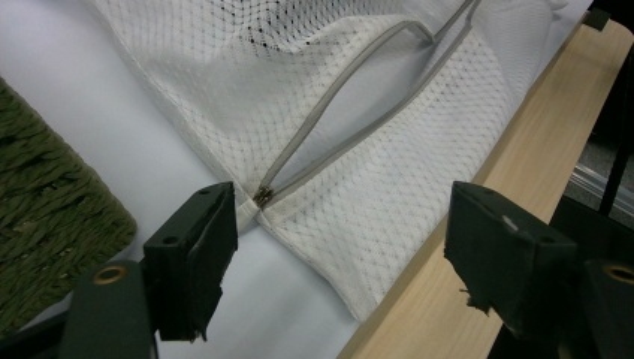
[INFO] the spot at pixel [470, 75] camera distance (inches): 9.6
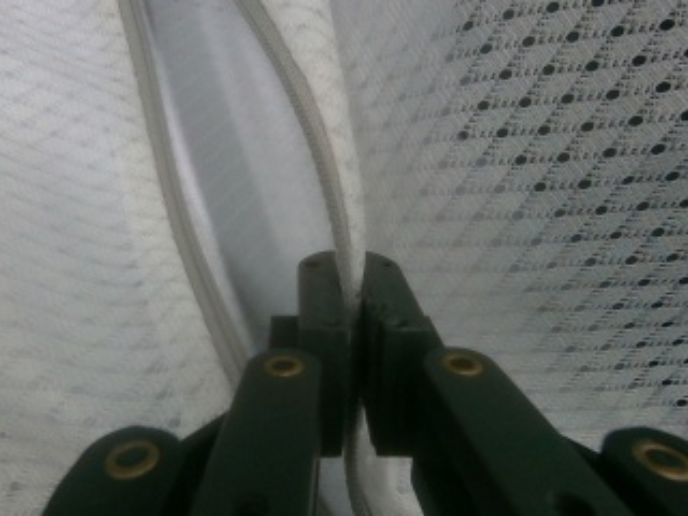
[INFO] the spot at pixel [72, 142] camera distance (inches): 4.5
